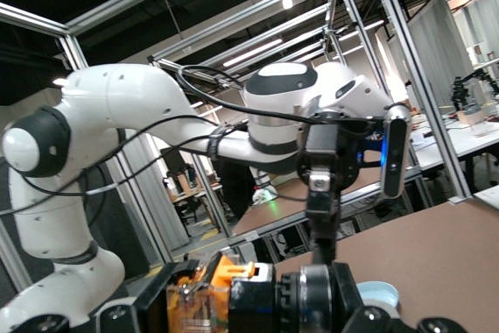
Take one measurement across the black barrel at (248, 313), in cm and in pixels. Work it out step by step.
Real size ~ 1.8 cm
Edge pixels: (228, 313), (276, 313)
Size in pixels = 276 - 228 = 48 px
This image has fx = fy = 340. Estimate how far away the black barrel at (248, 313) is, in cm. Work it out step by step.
Distance from the camera = focal length * real size / size in pixels = 340 * 1.8 / 48 = 12.8 cm
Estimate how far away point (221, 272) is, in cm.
13.6
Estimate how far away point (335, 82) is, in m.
0.445
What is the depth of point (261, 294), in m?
0.129
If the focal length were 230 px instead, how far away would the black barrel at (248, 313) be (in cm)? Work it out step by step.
Distance from the camera = focal length * real size / size in pixels = 230 * 1.8 / 48 = 8.6 cm
